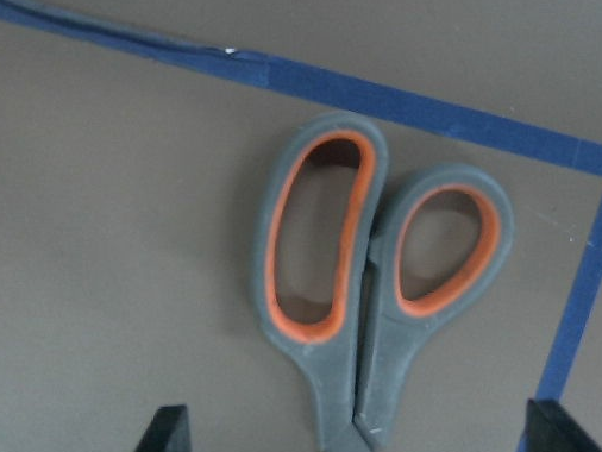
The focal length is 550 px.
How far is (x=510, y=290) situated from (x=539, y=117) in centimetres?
5.7

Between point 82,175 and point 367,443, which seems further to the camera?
point 367,443

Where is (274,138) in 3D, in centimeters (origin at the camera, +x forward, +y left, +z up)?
(16.1, 0.8, 2.5)

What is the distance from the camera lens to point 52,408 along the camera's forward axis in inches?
6.63

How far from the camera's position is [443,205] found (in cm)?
17.1

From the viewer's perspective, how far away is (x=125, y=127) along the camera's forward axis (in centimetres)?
15.5

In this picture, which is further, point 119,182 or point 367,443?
point 367,443

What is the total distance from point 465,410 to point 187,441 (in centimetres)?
9.6

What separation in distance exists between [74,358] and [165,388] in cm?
2.8

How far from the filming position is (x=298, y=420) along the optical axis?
0.591 ft

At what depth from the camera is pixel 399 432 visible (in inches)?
7.32

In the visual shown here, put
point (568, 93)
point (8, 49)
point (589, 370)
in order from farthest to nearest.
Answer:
1. point (589, 370)
2. point (568, 93)
3. point (8, 49)

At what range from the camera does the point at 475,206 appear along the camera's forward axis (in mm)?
172

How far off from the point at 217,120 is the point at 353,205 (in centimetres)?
4.7

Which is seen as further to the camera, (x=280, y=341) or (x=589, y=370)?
(x=589, y=370)

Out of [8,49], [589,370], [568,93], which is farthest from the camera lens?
[589,370]

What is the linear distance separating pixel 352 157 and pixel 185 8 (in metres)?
0.063

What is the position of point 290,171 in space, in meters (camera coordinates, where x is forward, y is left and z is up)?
(0.160, 0.003, 0.016)

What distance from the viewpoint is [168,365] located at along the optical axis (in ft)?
0.560

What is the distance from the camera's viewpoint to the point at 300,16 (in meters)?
0.155

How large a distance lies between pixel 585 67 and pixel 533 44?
0.019 meters

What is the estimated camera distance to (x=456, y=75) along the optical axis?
6.45 inches

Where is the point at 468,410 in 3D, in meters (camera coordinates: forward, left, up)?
(0.188, -0.057, -0.063)
